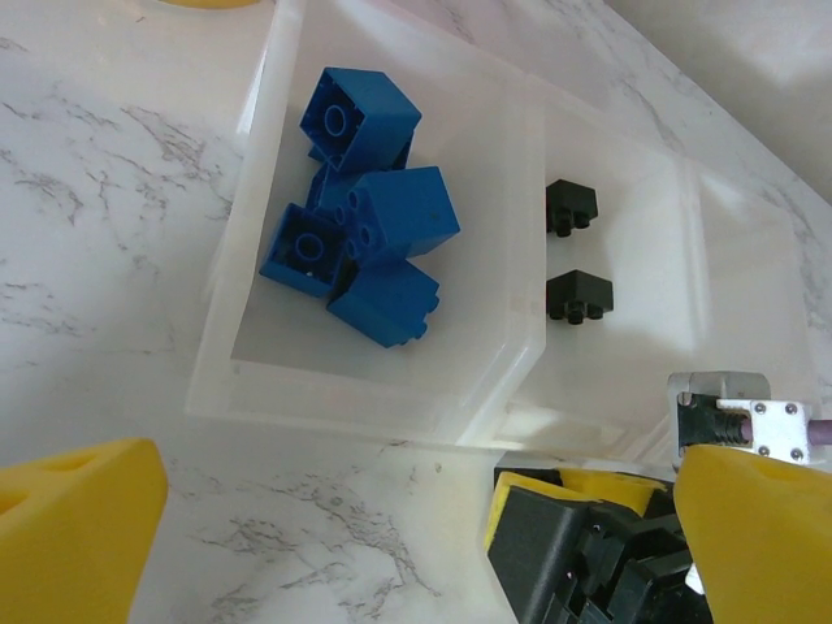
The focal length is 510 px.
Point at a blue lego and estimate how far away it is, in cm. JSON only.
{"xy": [359, 122], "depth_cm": 21.9}
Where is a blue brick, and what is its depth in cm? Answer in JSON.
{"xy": [304, 259], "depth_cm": 23.2}
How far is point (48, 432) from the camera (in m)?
0.190
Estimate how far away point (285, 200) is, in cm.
25.6
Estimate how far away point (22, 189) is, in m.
0.205
